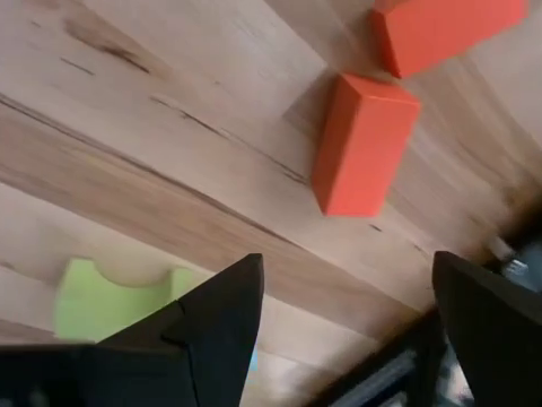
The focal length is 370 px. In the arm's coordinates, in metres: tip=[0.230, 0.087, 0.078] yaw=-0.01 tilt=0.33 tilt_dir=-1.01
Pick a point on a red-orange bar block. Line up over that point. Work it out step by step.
Red-orange bar block: at (375, 107)
Spot straight below the gripper: (307, 132)
Gap right in the image ≈ 0.024 m
Gap up in the image ≈ 0.023 m
Image right, in the arm's axes = (cos(yaw), sin(yaw)) = (cos(-0.01), sin(-0.01)) = (1.000, -0.010)
Image up, in the arm's axes = (-sin(yaw), cos(yaw)) = (0.010, 1.000)
Move = gap right × image right + gap up × image up = 0.024 × (1.000, -0.010) + 0.023 × (0.010, 1.000) = (0.024, 0.023) m
Target = tip + move = (0.230, 0.087) + (0.024, 0.023) = (0.254, 0.110) m
Length of the move = √(0.024² + 0.023²) = 0.033 m
Already lined up (within 0.02 m)? 0.033 ≥ 0.02, so no
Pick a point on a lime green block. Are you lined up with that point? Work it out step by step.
Lime green block: at (102, 306)
Spot straight below the gripper: (307, 132)
Gap right in the image ≈ -0.113 m
Gap up in the image ≈ -0.076 m
Image right, in the arm's axes = (cos(yaw), sin(yaw)) = (cos(-0.01), sin(-0.01)) = (1.000, -0.010)
Image up, in the arm's axes = (-sin(yaw), cos(yaw)) = (0.010, 1.000)
Move = gap right × image right + gap up × image up = -0.113 × (1.000, -0.010) + (-0.076) × (0.010, 1.000) = (-0.114, -0.075) m
Target = tip + move = (0.230, 0.087) + (-0.114, -0.075) = (0.116, 0.012) m
Length of the move = √((-0.114)² + (-0.075)²) = 0.136 m
Lined up (within 0.02 m)? 0.136 ≥ 0.02, so no
